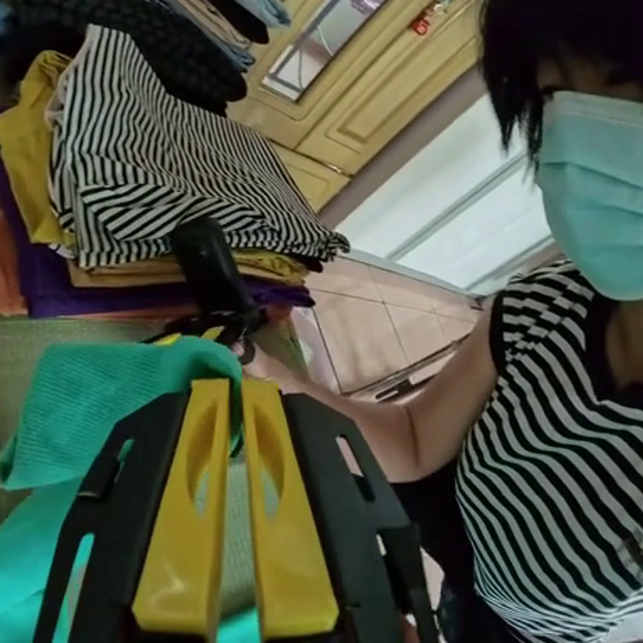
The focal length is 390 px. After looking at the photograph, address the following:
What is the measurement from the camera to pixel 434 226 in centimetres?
321.4

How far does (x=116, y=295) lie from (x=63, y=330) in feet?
0.282

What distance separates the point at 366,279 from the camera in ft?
10.792

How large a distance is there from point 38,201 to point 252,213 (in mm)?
273

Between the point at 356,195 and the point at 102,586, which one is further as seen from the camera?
the point at 356,195

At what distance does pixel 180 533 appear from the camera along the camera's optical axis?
0.218ft

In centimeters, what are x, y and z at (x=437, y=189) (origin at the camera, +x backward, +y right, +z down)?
(-273.2, 83.8, -93.8)

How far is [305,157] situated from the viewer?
2.031 meters

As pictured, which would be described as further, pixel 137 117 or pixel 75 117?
pixel 137 117

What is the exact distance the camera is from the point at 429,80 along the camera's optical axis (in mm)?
1789

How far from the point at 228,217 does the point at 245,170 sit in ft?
0.572

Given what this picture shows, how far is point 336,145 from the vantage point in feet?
6.712

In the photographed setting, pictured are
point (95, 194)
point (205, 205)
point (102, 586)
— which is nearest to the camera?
point (102, 586)

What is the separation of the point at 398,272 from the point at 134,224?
348.4cm

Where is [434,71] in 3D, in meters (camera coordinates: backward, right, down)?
(-1.741, 0.596, -1.229)

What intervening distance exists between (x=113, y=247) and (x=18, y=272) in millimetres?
127

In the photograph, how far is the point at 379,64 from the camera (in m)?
1.613

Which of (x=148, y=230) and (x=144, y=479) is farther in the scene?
(x=148, y=230)

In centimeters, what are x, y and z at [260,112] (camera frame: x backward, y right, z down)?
(-158.9, -22.2, -91.3)

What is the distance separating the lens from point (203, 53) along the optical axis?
725mm

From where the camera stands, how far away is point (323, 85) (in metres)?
1.619

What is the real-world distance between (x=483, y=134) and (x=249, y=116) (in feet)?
4.833

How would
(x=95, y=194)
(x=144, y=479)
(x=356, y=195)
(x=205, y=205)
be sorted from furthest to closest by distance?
(x=356, y=195) > (x=205, y=205) > (x=95, y=194) > (x=144, y=479)
